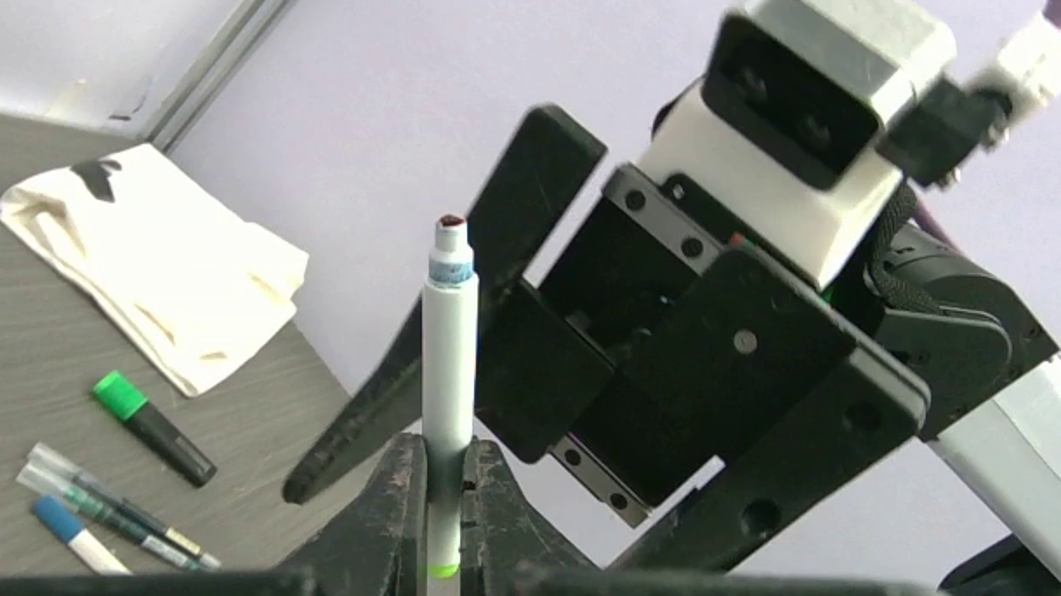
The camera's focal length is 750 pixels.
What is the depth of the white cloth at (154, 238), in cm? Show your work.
Physical size ≈ 22.2 cm
Edges: (77, 165), (264, 342)
Apparent size = √((264 − 77)² + (342 − 165)²) = 257 px
Depth = focal length × physical size ÷ apparent size = 750 × 22.2 ÷ 257 = 64.8 cm
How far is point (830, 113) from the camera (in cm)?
16.1
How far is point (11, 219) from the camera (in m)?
0.58
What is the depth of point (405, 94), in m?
0.79
